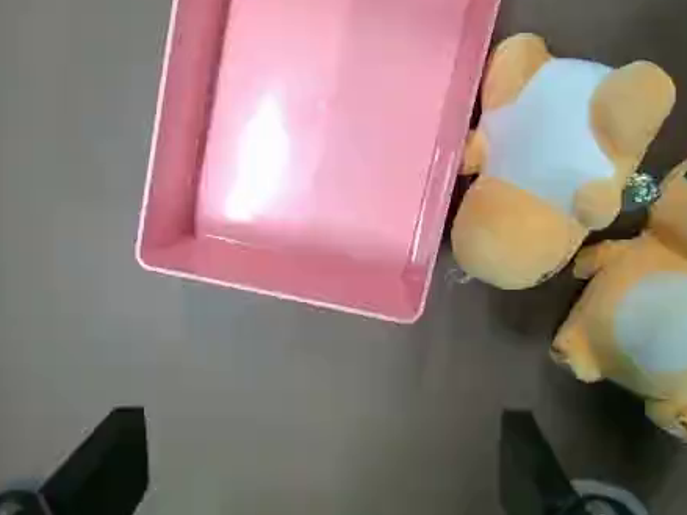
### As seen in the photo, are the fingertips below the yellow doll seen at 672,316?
yes

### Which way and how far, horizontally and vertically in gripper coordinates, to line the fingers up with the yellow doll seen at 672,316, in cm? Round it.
26 cm to the right, 7 cm down

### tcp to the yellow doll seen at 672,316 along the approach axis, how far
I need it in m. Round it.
0.34 m

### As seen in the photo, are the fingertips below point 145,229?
yes

